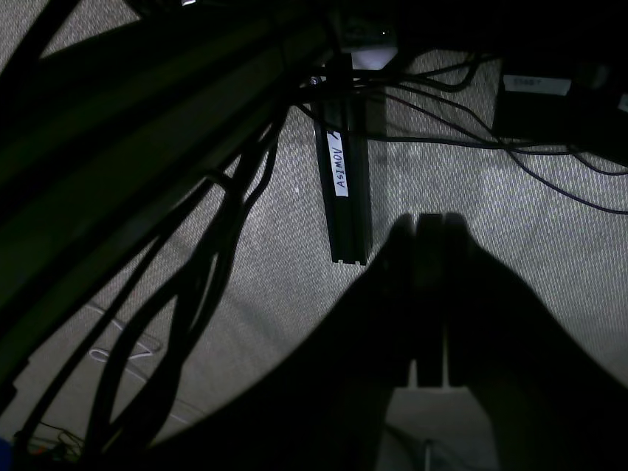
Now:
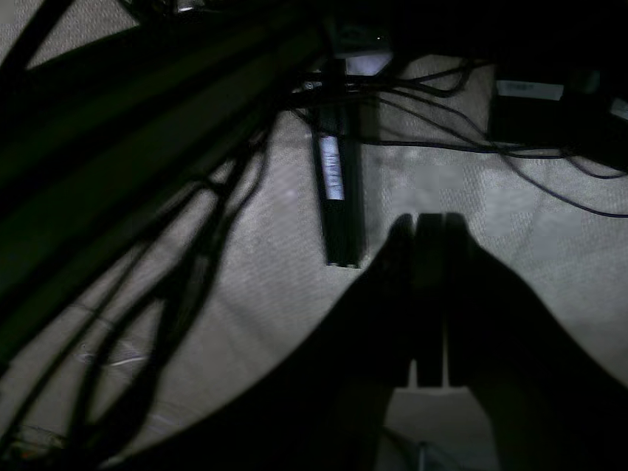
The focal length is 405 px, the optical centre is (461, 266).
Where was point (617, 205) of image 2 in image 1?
[624, 202]
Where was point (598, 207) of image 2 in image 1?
[606, 204]
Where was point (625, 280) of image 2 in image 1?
out of view
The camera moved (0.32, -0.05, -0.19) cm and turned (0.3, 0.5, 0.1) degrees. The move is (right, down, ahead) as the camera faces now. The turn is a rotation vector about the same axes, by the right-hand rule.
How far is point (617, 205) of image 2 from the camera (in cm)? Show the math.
In image 1: (624, 202)
Lens distortion: small
Without the rotation = (624, 202) rotated by (-0.3, -0.5, -0.1) degrees = (620, 204)
Parallax in x = 620 − 617 = 3 px, too small to triangulate
Estimated depth ≈ 41.7 cm
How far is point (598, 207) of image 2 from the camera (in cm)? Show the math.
In image 1: (606, 204)
Lens distortion: small
Without the rotation = (606, 204) rotated by (-0.3, -0.5, -0.1) degrees = (602, 206)
Parallax in x = 602 − 598 = 4 px, too small to triangulate
Estimated depth ≈ 42.1 cm
